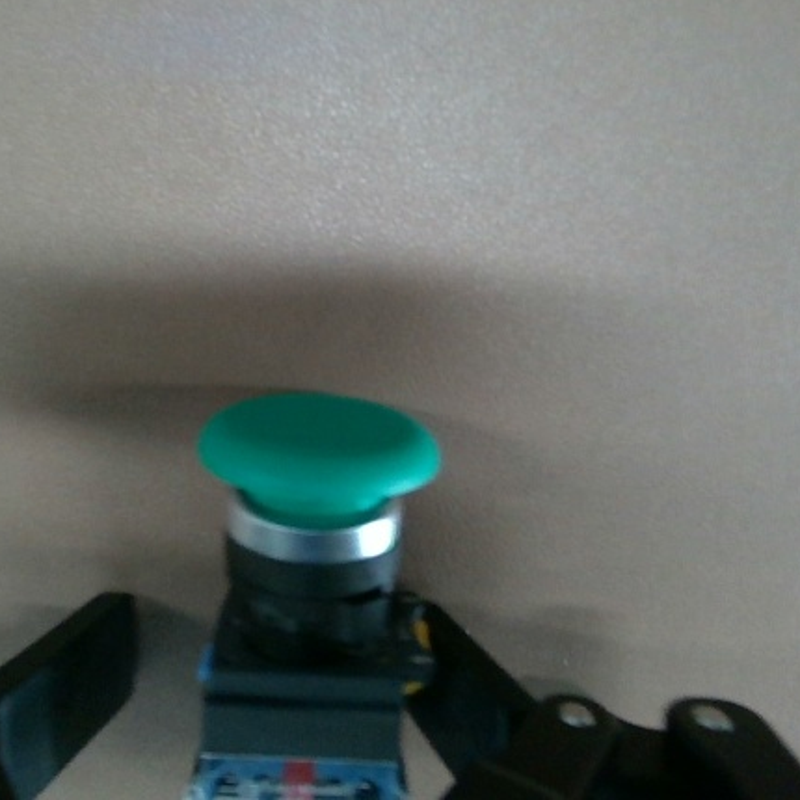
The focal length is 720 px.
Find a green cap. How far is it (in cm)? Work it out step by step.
Pixel: (315, 460)
Edges: (201, 460), (440, 460)
Apparent span = 440 - 201 = 239 px
Physical span ~ 3.8 cm
Distance from the camera = focal length * physical span / apparent span = 720 * 3.8 / 239 = 11.4 cm
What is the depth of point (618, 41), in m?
0.12
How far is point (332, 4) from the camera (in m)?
0.12
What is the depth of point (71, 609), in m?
0.14
